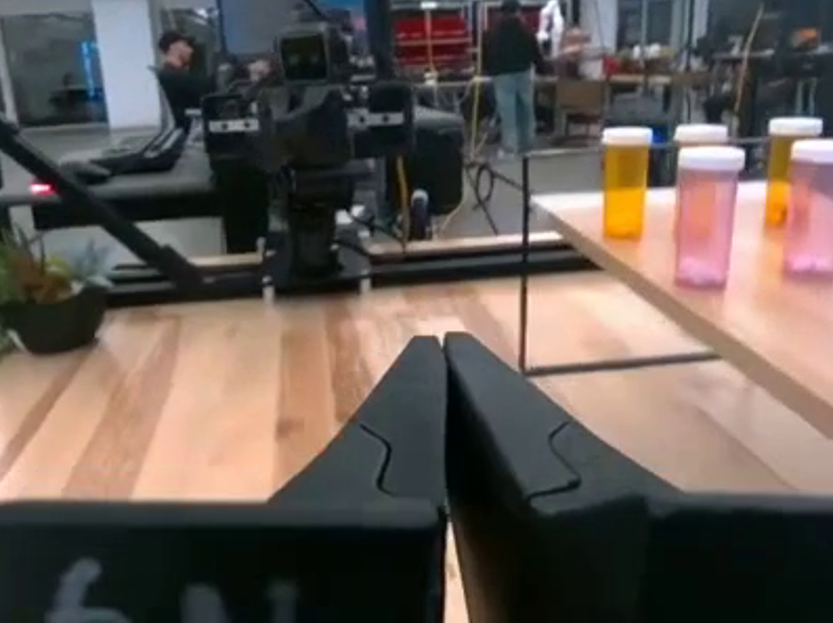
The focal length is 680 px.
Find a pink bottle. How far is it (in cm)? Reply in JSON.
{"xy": [710, 164], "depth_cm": 29.5}
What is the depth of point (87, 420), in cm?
51.6
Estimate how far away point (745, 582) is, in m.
0.036
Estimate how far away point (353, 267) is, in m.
0.781
